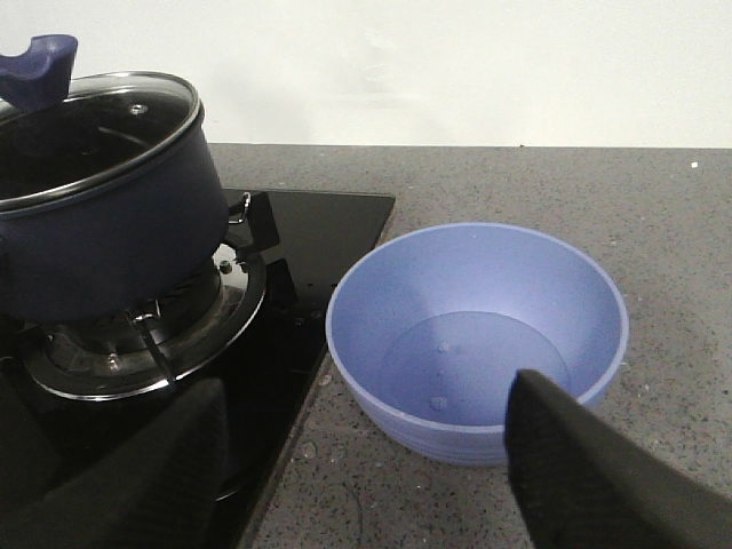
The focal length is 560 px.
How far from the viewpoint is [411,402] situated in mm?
319

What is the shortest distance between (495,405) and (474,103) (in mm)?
331

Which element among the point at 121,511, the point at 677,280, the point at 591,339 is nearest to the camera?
the point at 121,511

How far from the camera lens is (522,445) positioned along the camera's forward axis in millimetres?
105

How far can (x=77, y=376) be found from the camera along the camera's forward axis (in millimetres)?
366

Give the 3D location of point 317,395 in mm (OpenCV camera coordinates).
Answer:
(-33, 82, 345)

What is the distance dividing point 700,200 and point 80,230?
43.8 centimetres

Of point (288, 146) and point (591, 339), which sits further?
point (288, 146)

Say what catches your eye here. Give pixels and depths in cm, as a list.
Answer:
- blue bowl (480,332): 35.0 cm

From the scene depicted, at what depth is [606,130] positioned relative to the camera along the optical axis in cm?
52.9

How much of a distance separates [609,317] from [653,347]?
0.09 meters

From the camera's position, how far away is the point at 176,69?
0.60 meters

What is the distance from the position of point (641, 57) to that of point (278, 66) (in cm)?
33.7

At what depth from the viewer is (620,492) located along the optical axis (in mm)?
71

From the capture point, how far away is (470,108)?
1.798 ft

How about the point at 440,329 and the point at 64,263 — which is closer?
the point at 64,263

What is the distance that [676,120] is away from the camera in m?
0.51

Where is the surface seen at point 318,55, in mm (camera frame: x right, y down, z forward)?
(-51, -204, 553)
